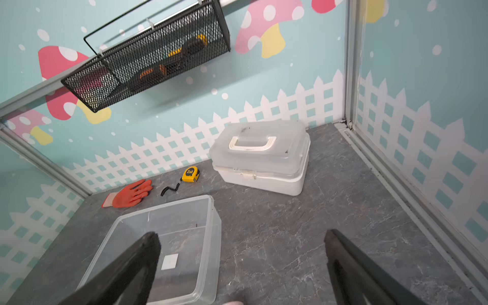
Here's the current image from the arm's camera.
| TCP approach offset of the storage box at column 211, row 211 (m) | 0.232 |
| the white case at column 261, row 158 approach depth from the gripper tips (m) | 0.300 |
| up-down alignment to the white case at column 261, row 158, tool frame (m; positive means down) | 0.120 |
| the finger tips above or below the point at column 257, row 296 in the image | above |
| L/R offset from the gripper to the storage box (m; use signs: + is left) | 0.070 |
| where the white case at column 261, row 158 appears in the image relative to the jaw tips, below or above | above |
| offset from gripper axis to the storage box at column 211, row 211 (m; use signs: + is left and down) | 0.070, 0.212 |
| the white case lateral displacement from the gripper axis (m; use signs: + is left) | -0.049 |
